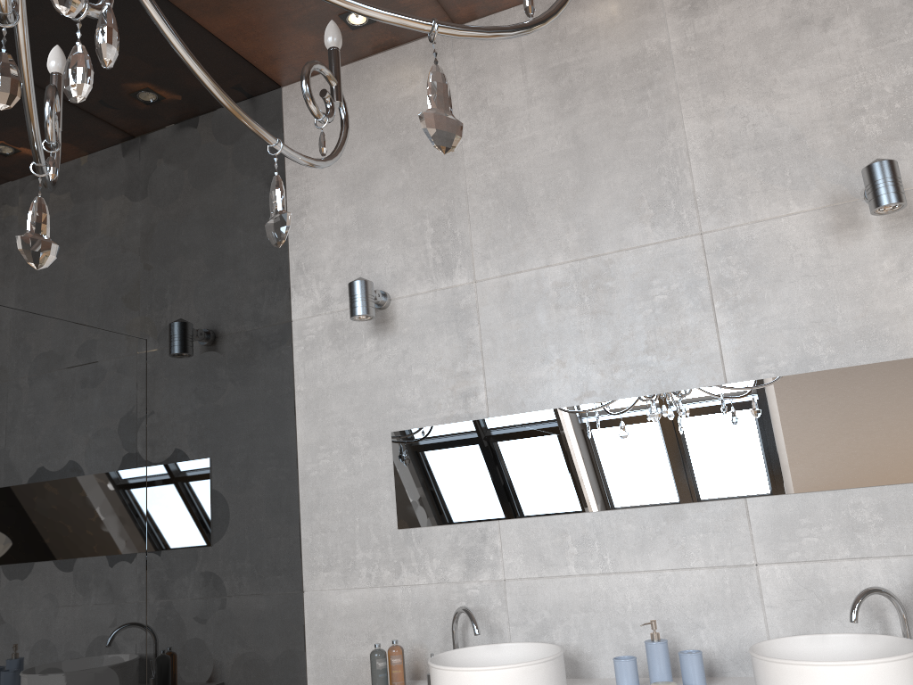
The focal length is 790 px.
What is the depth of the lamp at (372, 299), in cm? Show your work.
Edges: (361, 277), (361, 320)
Real span ≈ 17.3 cm
Span in pixels = 320 − 277 = 43 px
Depth = focal length × real span / span in pixels = 790 × 17.3 / 43 = 317.8 cm
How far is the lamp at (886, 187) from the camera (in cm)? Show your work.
Edges: (877, 159), (889, 213)
Real span ≈ 17.3 cm
Span in pixels = √((889 − 877)² + (213 − 159)²) = 55 px
Depth = focal length × real span / span in pixels = 790 × 17.3 / 55 = 248.5 cm
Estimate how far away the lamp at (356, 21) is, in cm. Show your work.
Edges: (339, 14), (372, 23)
Real span ≈ 14.3 cm
Span in pixels = √((372 − 339)² + (23 − 14)²) = 34 px
Depth = focal length × real span / span in pixels = 790 × 14.3 / 34 = 332.3 cm
